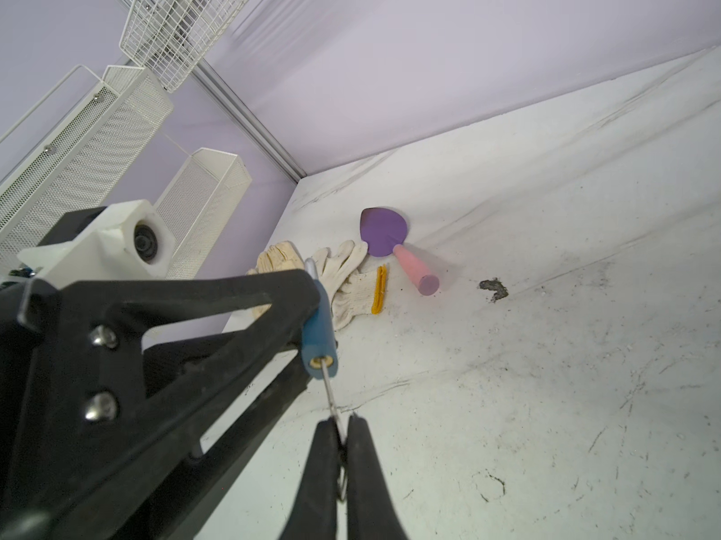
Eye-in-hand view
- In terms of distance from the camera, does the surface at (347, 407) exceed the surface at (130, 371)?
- Yes
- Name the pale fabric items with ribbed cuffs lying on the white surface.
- Work gloves
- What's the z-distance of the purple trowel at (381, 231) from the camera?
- 18.7 inches
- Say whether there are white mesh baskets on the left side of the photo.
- Yes, there are white mesh baskets on the left.
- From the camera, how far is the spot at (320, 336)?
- 3.9 inches
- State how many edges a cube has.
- Twelve edges
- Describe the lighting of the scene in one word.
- Bright
